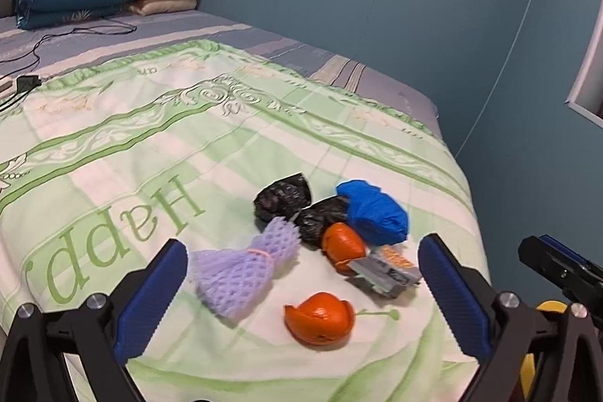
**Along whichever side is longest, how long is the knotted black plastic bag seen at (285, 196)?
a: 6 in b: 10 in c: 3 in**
c

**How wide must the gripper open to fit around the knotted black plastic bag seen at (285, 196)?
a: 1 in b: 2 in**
b

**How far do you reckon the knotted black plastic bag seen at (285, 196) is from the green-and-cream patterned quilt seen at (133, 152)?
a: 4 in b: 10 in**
b

